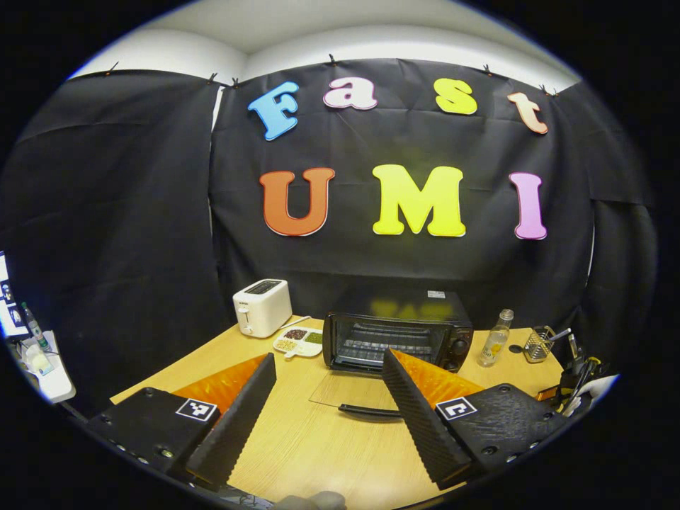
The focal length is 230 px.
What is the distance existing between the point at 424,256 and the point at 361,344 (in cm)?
41.1

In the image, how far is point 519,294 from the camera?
0.662 metres

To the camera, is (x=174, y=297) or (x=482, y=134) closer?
(x=482, y=134)

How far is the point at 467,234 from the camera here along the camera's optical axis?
0.706 m

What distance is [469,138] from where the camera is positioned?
0.648m

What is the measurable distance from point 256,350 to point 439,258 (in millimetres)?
687

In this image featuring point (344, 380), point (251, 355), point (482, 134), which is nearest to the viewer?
point (344, 380)

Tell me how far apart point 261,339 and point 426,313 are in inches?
19.57

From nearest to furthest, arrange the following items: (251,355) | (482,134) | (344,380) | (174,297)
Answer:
(344,380) → (251,355) → (482,134) → (174,297)

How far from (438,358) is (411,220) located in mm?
525

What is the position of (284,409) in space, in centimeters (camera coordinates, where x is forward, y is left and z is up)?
(36.2, 11.4, -36.9)

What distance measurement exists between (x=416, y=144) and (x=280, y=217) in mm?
609

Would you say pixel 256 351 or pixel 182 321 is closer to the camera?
pixel 256 351

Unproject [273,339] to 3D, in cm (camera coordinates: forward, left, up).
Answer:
(63.9, 20.5, -29.9)

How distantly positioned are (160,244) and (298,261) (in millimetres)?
571

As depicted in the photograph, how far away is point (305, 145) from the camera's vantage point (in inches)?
31.65

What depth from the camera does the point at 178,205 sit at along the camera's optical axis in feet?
2.386

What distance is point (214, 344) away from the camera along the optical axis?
0.580 metres

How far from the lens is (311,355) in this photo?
0.551 m

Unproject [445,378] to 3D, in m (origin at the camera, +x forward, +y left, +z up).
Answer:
(0.095, -0.058, -0.075)

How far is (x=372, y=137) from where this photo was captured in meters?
0.748

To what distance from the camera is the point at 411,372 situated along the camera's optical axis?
10.9 centimetres
